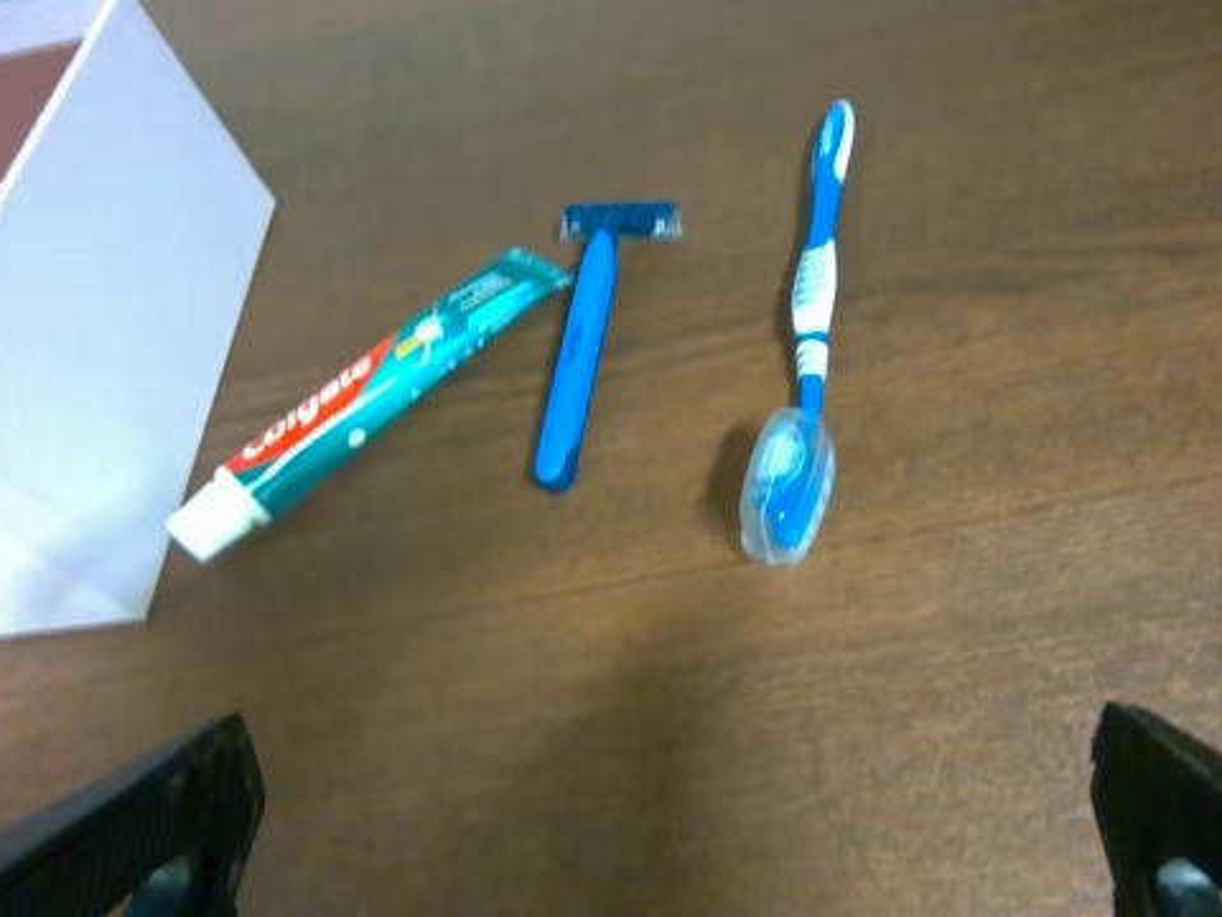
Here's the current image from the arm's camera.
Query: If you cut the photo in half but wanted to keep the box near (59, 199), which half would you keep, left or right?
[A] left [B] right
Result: [A]
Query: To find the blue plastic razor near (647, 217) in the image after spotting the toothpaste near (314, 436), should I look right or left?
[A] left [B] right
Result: [B]
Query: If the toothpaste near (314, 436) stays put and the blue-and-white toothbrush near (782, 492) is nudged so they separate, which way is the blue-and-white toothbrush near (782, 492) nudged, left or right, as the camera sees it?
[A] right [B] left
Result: [A]
